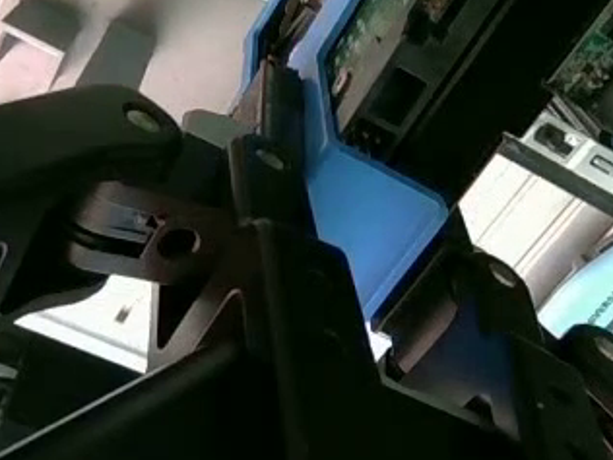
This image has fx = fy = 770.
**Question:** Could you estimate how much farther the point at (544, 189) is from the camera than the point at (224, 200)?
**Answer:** 42.7 cm

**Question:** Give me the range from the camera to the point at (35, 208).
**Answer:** 9.2 cm

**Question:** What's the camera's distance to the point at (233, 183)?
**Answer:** 11.1 cm

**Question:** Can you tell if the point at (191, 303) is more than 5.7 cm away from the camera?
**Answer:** yes

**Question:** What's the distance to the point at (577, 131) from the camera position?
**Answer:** 32.3 cm

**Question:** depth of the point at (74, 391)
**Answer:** 139.5 cm

